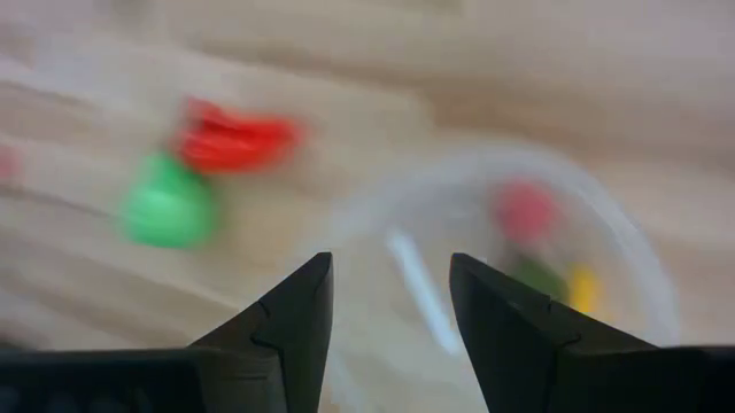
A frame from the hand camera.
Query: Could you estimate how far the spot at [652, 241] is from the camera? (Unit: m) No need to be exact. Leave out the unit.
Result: 0.19
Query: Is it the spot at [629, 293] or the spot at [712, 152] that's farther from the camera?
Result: spot at [629, 293]
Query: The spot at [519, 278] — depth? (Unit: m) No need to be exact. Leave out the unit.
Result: 0.21
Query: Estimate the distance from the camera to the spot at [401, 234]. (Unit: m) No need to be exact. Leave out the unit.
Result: 0.22
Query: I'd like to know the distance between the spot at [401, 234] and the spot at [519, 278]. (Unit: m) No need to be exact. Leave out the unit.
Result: 0.07
